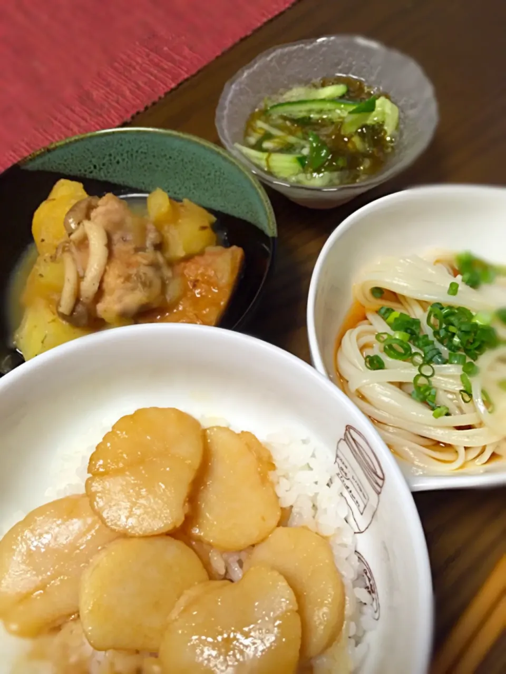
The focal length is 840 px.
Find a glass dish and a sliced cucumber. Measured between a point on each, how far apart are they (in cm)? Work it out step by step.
Glass dish: at (331, 65), depth ≈ 48.3 cm
Sliced cucumber: at (312, 109), depth ≈ 47.0 cm
Gap across the image ≈ 3.1 cm
Depth gap = 48.3 - 47.0 = 1.3 cm
Straight-line distance = √(gap across the image² + depth gap²) = √(3.1² + 1.3²) = 3.4 cm
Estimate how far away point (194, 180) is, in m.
0.445
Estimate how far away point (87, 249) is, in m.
0.396
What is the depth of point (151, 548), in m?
0.313
